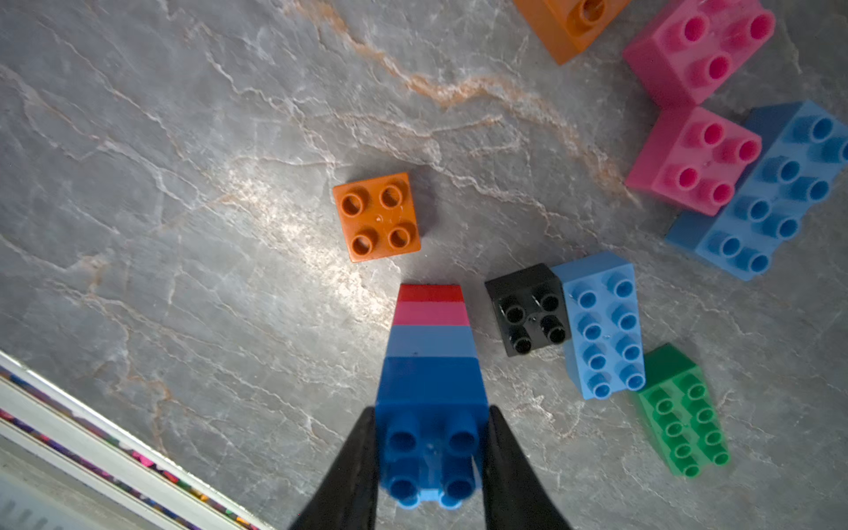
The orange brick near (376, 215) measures 0.03 m across.
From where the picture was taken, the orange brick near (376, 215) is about 0.12 m away.
